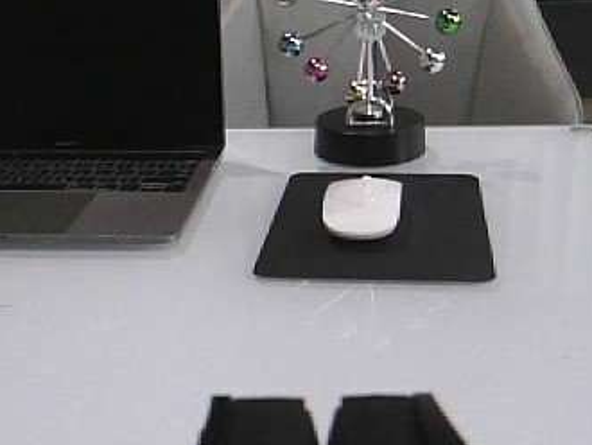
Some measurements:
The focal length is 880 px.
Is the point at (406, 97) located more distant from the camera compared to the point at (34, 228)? yes
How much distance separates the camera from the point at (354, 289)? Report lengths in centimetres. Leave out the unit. 57.6
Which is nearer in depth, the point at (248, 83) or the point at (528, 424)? point at (528, 424)
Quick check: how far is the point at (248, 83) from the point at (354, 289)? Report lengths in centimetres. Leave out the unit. 49.6
